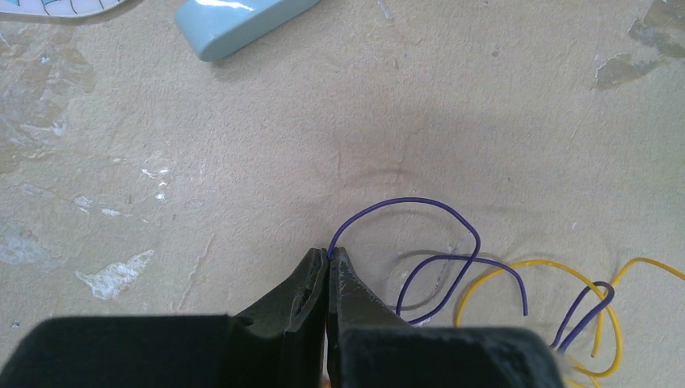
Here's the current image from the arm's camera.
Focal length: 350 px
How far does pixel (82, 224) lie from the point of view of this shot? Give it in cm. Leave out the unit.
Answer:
14.0
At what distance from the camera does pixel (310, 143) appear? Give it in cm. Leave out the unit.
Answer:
14.9
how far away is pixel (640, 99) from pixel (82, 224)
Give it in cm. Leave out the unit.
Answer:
25.8
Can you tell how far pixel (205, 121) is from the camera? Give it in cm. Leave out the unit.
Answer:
14.2
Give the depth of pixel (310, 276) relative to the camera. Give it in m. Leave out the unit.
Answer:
0.105
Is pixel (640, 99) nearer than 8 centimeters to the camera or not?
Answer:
no
